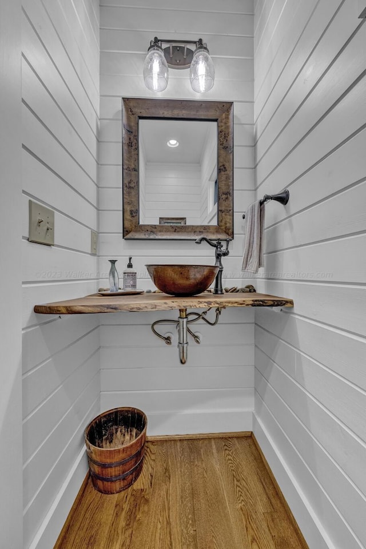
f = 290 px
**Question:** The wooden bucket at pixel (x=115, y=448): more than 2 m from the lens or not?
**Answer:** no

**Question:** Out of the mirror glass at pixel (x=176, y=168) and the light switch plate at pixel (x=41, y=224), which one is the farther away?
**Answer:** mirror glass

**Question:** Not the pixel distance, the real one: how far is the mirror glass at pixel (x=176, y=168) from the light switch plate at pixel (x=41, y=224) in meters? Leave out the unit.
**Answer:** 0.76

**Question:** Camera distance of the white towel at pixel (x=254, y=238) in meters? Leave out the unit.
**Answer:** 1.22

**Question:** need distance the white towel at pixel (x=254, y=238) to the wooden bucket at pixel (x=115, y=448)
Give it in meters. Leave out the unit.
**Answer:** 1.02

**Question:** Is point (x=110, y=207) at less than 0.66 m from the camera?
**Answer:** no

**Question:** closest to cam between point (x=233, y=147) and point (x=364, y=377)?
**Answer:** point (x=364, y=377)

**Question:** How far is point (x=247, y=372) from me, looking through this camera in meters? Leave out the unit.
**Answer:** 1.47

